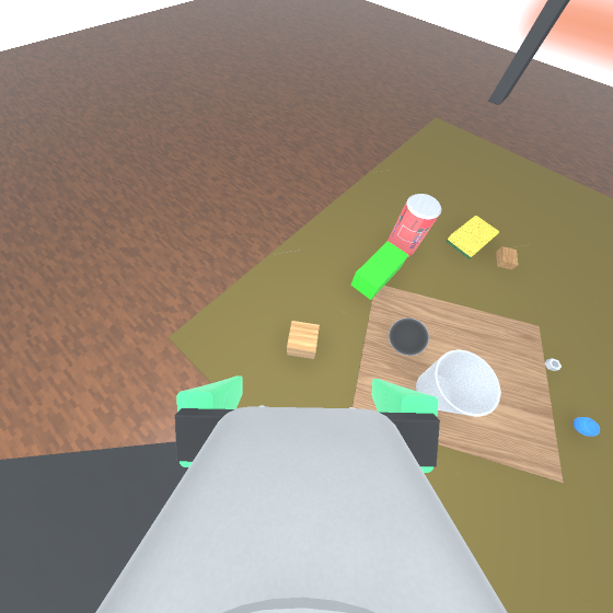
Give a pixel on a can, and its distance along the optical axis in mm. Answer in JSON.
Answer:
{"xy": [415, 222], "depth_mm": 472}

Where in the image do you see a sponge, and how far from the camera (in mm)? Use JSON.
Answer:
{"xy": [472, 236], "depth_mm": 570}

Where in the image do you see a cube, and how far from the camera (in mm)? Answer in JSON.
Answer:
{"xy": [302, 339], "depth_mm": 416}

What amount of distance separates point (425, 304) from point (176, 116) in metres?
2.58

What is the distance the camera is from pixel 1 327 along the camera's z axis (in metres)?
1.22

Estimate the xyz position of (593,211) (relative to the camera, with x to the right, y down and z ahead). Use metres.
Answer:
(0.766, -0.252, 0.663)

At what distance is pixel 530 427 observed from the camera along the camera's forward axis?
0.41 meters

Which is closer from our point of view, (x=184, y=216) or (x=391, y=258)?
(x=391, y=258)

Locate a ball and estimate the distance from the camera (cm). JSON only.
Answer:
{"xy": [408, 336], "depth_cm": 41.0}

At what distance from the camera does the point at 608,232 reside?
63.1 centimetres

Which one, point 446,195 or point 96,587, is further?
point 446,195

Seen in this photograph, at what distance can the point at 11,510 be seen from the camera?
1.033 feet

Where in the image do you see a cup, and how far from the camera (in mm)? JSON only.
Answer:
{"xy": [461, 384], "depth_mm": 413}

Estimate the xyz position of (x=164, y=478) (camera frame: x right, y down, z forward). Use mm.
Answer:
(-365, 444, 641)

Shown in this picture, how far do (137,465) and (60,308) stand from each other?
3.786 feet

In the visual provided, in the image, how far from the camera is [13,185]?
1.64m

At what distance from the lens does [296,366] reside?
17.53 inches

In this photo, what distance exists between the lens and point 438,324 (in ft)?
1.61

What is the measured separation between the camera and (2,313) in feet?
4.09

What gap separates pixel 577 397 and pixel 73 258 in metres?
2.09

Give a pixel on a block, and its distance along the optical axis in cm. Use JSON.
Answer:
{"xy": [379, 269], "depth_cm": 49.0}

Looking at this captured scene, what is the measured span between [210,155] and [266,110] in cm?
76.0

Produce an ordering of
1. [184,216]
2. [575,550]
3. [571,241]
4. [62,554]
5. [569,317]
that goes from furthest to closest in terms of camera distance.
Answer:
[184,216] → [571,241] → [569,317] → [575,550] → [62,554]
